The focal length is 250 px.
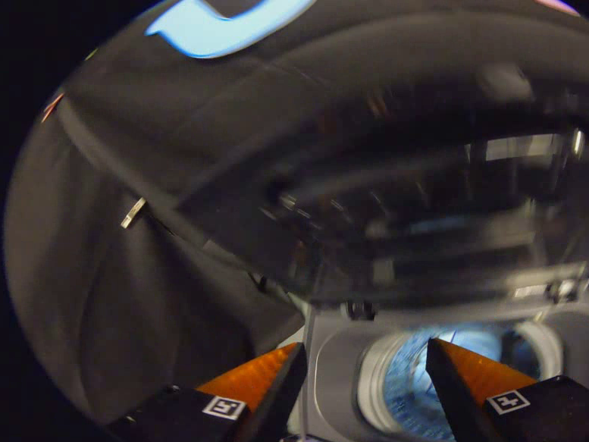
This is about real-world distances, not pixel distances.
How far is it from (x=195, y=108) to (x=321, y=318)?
1.685 feet

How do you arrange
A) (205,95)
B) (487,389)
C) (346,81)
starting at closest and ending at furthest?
(487,389)
(346,81)
(205,95)

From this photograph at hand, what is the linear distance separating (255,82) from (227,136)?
0.15 meters

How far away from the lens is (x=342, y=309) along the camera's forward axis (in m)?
0.29

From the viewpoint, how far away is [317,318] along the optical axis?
30.0cm

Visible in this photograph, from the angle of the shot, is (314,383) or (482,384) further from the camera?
(314,383)

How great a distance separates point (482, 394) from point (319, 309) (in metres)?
0.26

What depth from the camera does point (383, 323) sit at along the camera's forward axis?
259mm

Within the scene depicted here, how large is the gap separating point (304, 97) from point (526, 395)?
0.49 m

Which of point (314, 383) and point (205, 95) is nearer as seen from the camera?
point (314, 383)

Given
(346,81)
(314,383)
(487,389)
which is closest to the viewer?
(487,389)

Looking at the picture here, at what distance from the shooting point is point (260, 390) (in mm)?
86

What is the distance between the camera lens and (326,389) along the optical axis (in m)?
0.24

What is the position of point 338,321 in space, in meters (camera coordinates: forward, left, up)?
(0.286, -0.050, -0.145)

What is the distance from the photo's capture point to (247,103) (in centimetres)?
42.4

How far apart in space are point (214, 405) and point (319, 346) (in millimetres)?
242

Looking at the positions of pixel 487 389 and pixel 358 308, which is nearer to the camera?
pixel 487 389

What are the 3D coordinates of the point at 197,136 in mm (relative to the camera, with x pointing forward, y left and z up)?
(512, 236, 222)

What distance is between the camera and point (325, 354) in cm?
26.7

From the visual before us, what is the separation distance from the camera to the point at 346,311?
283 mm

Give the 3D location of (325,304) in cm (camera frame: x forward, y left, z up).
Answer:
(28.6, -3.4, -11.6)

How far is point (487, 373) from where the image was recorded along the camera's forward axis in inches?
2.59

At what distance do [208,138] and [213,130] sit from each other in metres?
0.03
